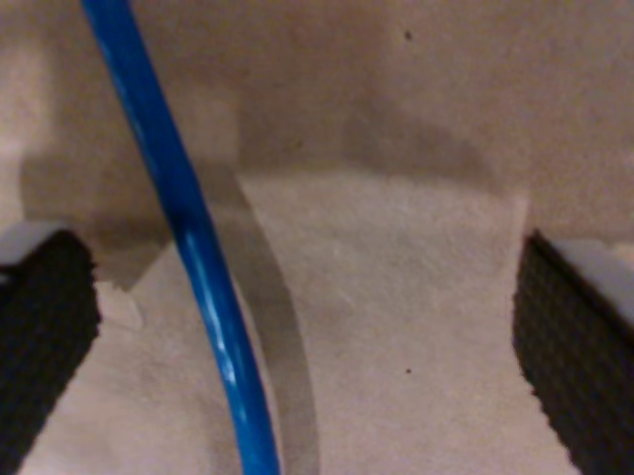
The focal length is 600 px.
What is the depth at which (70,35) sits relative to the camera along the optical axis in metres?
0.125

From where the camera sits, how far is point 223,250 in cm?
14.4

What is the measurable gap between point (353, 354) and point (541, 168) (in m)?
0.064

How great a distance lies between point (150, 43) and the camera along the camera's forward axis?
126mm

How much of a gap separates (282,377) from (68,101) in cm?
8.4

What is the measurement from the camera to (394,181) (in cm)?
13.3

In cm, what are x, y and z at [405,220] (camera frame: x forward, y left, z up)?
(13.7, -1.8, 0.3)

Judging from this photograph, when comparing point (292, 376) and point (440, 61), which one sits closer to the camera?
point (440, 61)

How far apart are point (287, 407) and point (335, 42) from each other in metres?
0.095

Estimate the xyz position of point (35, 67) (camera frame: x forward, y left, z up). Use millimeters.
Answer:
(129, 61, 36)

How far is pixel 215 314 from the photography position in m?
0.131

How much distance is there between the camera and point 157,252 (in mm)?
144

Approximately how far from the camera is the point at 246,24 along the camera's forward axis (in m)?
0.122

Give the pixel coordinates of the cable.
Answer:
[197, 258]

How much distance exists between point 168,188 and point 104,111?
0.024 meters

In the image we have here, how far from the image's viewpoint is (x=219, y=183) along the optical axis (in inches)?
5.40

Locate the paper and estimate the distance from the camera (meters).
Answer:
[396,298], 0.145 meters

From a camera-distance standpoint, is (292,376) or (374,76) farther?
(292,376)
